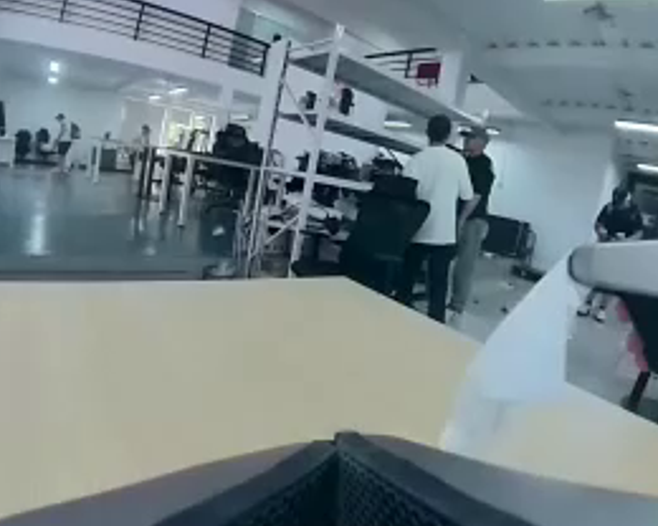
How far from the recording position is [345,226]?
2.59 m

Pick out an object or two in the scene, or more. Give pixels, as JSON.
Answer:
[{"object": "tissue", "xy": [540, 347]}]

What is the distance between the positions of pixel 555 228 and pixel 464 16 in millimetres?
3181

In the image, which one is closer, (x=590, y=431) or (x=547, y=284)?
(x=547, y=284)

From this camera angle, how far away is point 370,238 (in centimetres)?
230.0

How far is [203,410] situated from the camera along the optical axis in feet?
1.30

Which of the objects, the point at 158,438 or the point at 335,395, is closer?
the point at 158,438

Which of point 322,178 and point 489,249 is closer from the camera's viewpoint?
point 322,178

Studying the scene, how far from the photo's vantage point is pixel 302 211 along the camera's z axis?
2.29 metres

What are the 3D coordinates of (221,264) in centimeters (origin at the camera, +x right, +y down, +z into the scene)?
(-71.5, 0.9, 248.2)

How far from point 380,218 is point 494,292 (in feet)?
8.98

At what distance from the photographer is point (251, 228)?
8.906ft

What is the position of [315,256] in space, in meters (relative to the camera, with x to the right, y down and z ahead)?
(-0.086, -0.039, 2.361)

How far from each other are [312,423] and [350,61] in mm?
2344

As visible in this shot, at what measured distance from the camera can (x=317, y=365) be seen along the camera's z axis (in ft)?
1.83

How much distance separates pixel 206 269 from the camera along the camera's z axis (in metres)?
2.42

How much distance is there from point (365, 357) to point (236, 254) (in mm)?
2180

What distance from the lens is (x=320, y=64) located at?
240.0 cm
